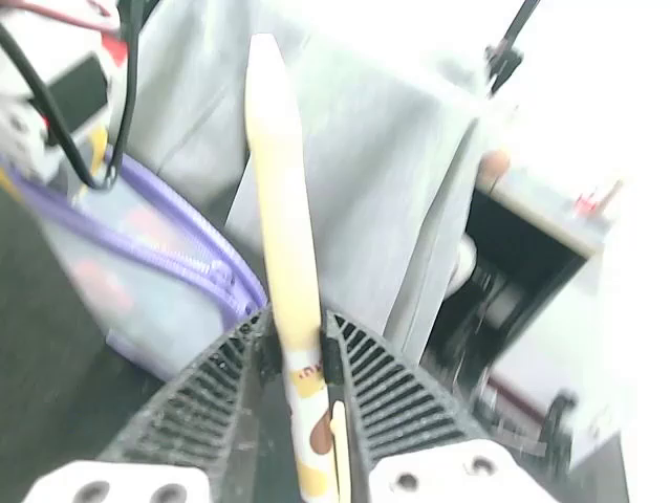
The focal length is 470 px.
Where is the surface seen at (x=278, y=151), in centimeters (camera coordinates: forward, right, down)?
(10.3, -1.1, -2.1)

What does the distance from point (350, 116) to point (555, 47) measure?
1.287 meters

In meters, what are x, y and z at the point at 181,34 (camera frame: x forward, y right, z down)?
(0.589, -0.181, -0.262)

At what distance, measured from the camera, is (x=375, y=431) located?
8.6 cm

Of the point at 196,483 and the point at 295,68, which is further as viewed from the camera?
the point at 295,68

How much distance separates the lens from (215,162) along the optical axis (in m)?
0.643

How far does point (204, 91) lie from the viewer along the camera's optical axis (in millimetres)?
623

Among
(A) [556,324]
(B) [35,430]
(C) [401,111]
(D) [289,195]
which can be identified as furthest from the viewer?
(A) [556,324]

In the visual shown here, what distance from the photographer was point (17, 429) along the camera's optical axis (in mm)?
289

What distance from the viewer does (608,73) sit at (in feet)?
4.851

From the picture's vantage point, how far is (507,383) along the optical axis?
144.7 centimetres

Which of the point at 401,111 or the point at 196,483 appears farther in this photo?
the point at 401,111

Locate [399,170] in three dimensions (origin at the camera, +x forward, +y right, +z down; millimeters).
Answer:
(558, 84, -90)

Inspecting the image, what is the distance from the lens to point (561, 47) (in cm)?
152.4

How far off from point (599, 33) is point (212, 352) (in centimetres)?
174.7

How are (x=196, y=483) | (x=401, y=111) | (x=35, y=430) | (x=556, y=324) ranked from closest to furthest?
(x=196, y=483) < (x=35, y=430) < (x=401, y=111) < (x=556, y=324)

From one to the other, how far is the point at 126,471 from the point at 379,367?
0.051 meters

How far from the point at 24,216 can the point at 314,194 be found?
0.312 meters

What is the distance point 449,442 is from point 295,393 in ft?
0.179

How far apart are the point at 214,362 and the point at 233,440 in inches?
0.86

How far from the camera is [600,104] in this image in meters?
1.504

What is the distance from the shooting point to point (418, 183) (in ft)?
1.782

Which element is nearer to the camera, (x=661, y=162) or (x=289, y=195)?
(x=289, y=195)
